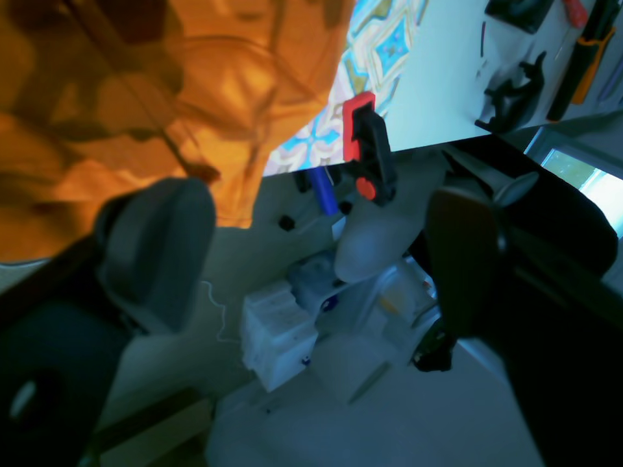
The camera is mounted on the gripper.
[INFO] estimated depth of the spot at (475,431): 2.16 m
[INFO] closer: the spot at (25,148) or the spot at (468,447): the spot at (25,148)
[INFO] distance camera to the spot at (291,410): 2.29 m
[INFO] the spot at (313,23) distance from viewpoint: 0.20 m
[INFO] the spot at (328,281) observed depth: 1.90 m
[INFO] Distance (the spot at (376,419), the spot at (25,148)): 2.55 m
